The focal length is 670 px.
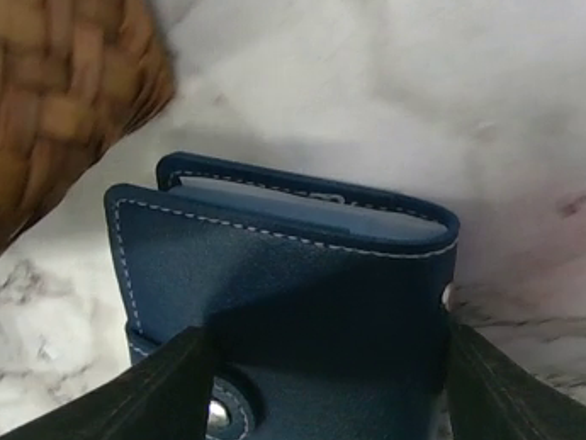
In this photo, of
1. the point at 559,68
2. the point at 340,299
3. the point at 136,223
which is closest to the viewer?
the point at 559,68

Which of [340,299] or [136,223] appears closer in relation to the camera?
[340,299]

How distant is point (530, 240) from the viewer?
12.9 centimetres

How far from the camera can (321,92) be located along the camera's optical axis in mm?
136

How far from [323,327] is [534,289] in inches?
1.74

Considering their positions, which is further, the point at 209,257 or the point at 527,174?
the point at 209,257

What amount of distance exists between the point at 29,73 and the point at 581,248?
10.3 cm

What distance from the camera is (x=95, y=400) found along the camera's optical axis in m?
0.102

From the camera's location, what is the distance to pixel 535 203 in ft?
0.410

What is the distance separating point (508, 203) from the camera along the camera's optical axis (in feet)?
0.419

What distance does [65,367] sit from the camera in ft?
0.716

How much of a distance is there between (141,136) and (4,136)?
0.055 m

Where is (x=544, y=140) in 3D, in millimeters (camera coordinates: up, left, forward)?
(15, -46, 119)

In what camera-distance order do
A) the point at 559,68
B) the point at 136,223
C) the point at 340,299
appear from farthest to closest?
1. the point at 136,223
2. the point at 340,299
3. the point at 559,68

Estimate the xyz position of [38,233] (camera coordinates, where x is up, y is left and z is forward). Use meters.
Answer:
(-0.004, 0.071, 0.194)

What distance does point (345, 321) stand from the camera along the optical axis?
135 mm

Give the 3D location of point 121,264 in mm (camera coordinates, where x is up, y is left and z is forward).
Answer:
(-11, 40, 162)

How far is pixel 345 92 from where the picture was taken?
13.4 centimetres

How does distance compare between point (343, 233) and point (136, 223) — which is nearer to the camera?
point (343, 233)

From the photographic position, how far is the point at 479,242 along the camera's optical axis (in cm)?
13.4

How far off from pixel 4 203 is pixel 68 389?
0.132 m

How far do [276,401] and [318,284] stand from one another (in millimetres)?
38

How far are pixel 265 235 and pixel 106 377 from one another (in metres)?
0.103
